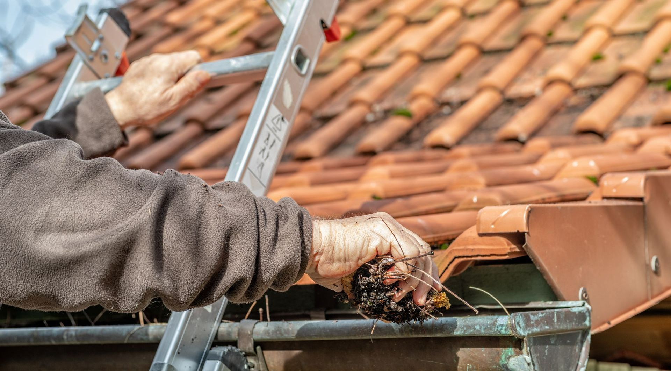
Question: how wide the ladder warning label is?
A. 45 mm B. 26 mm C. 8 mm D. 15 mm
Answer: B

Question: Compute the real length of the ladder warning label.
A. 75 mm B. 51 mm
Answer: A

